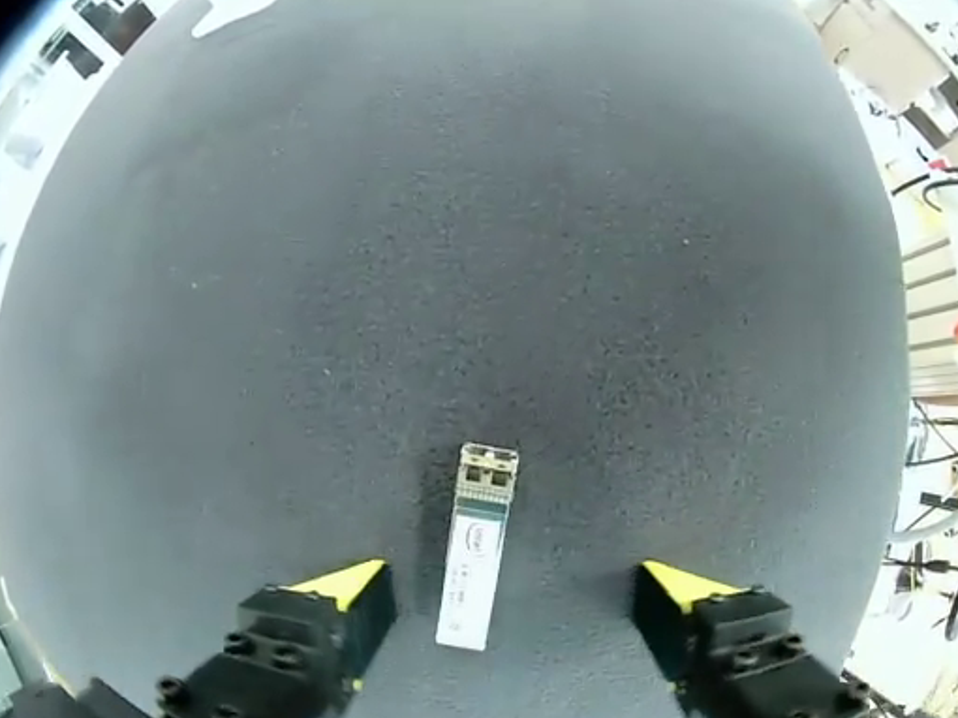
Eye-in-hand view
Width-wise, the slim metal optical module at (474, 570) comes in at 1.4 cm.
The slim metal optical module at (474, 570) appears at a camera distance of 9.3 cm.
